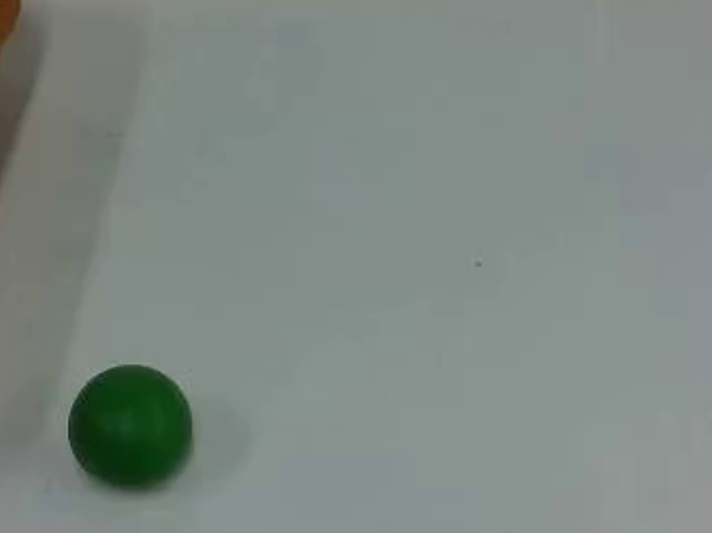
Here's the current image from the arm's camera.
Query: Find the distance between point (154,218) and the camera. Use inches. Answer in JSON.
Result: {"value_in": 22.4}
Query: Measure how far point (216,150) and point (446,11) are from each other. Use inches. Answer in JSON.
Result: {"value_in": 6.3}
Query: Could you estimate how far point (446,11) is from the camera (inches)? Answer in JSON.
Result: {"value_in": 27.2}
Query: depth from camera for point (593,45)
Use inches. Answer in JSON.
Result: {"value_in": 26.5}
Query: Could you estimate how far point (116,278) is from the camera (inches)? Answer in JSON.
Result: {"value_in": 21.3}
